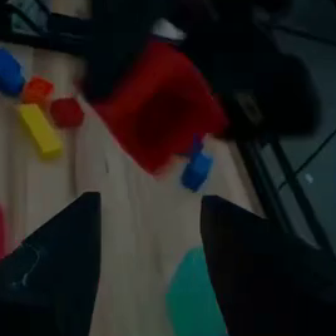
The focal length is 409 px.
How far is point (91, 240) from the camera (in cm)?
8.7
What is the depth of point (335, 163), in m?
2.418
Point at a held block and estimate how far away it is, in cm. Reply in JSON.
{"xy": [157, 101], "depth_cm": 13.4}
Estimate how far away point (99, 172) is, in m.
0.475
